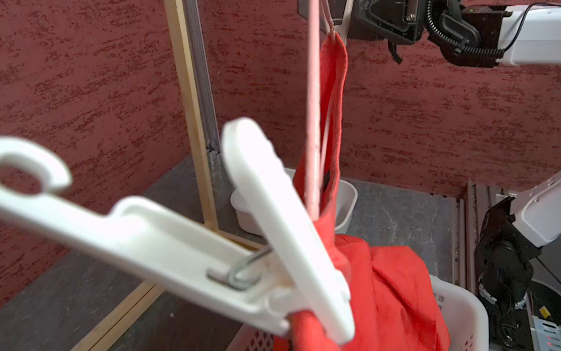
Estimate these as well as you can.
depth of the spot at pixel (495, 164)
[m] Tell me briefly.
The spot at pixel (495, 164) appears at a camera distance of 0.747 meters.
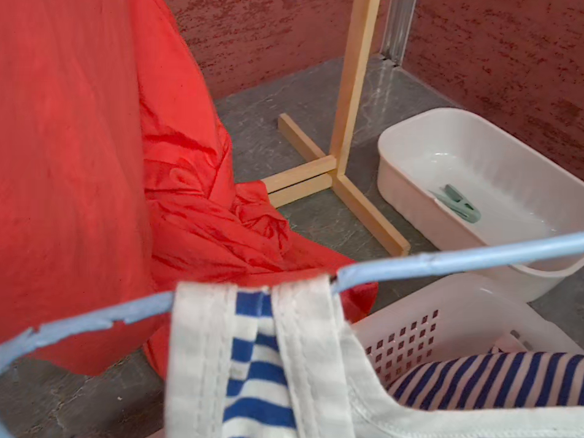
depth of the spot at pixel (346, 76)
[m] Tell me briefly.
The spot at pixel (346, 76) appears at a camera distance of 0.442 meters.
